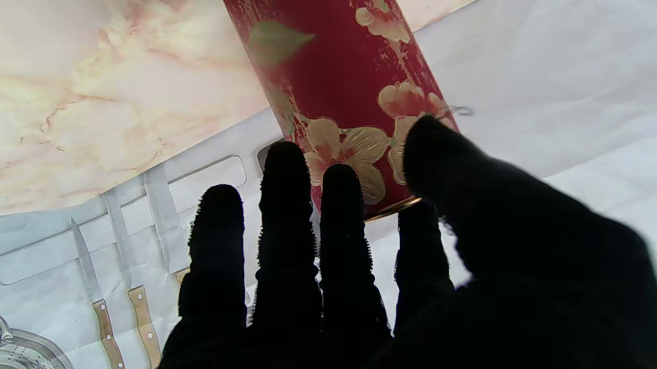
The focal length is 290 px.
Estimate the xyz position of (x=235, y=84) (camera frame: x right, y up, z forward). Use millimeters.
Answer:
(-97, 105, 303)

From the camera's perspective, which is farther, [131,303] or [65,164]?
[131,303]

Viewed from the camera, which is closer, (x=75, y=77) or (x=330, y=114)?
(x=330, y=114)

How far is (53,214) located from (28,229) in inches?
2.21

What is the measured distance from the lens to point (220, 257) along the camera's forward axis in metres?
0.099

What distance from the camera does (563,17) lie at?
0.351 m

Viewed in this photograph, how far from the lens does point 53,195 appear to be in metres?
0.376

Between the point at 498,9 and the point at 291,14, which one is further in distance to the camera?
the point at 498,9

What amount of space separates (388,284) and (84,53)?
35.1cm

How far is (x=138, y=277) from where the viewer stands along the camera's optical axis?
44.3cm

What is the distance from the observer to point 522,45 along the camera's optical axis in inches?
13.63

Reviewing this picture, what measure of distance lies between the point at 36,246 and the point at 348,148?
620mm

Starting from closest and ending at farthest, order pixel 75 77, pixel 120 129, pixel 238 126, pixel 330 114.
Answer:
pixel 330 114 → pixel 75 77 → pixel 120 129 → pixel 238 126

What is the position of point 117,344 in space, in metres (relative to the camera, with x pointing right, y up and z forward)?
(-0.322, -0.245, 0.447)

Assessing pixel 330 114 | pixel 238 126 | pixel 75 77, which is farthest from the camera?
pixel 238 126

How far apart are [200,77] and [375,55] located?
0.204 metres

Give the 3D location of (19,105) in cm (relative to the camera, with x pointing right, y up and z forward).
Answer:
(-22.0, 5.6, 20.5)

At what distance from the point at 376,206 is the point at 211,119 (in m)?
0.303

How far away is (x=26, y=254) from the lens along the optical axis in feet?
1.585

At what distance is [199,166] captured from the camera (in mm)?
411

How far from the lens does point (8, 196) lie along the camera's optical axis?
32.8 centimetres

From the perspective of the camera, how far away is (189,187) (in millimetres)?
417

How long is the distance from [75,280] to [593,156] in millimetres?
747
